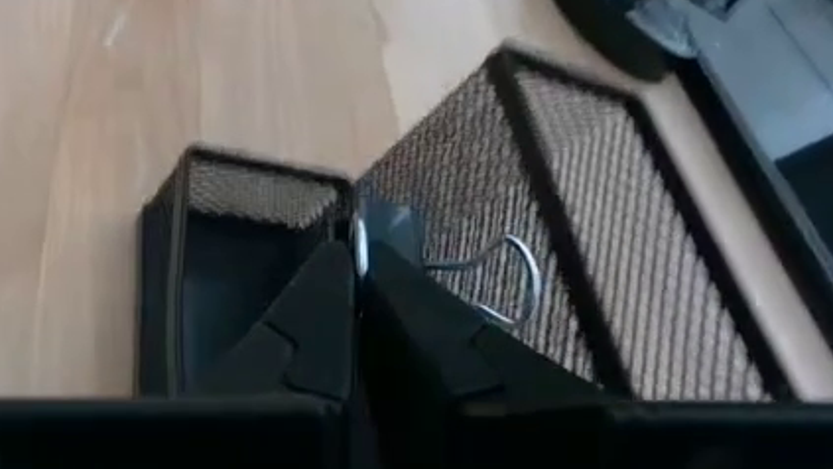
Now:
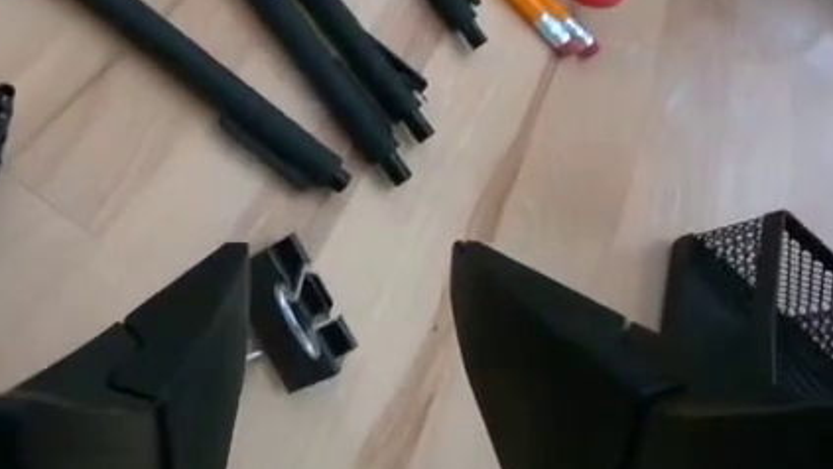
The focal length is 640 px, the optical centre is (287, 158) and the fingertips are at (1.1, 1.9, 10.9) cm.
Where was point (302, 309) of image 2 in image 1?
out of view
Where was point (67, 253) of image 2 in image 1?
out of view
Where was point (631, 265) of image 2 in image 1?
[81, 267]
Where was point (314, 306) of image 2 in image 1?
out of view
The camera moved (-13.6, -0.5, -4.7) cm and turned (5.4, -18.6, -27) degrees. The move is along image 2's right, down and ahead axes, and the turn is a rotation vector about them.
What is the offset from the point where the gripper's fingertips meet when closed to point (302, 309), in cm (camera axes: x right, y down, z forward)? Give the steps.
Match in image 1: out of view, so can't triangulate
Estimated depth ≈ 14.7 cm
Right of the camera = (x - centre x) · depth / focal length = (302 - 287) · 14.7 / 640 = 0.3 cm
Down from the camera = (y - centre y) · depth / focal length = (309 - 158) · 14.7 / 640 = 3.5 cm
Offset = (right, down, depth) - fingertips = (0.3, 3.5, 14.7) - (1.1, 1.9, 10.9) = (-0.8, 1.6, 3.8) cm
Between the fingers? no
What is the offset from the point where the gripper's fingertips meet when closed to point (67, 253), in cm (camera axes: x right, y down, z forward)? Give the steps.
Match in image 1: out of view, so can't triangulate
Estimated depth ≈ 13.8 cm
Right of the camera = (x - centre x) · depth / focal length = (67 - 287) · 13.8 / 640 = -4.7 cm
Down from the camera = (y - centre y) · depth / focal length = (253 - 158) · 13.8 / 640 = 2.0 cm
Offset = (right, down, depth) - fingertips = (-4.7, 2.0, 13.8) - (1.1, 1.9, 10.9) = (-5.8, 0.1, 2.9) cm
Between the fingers? no
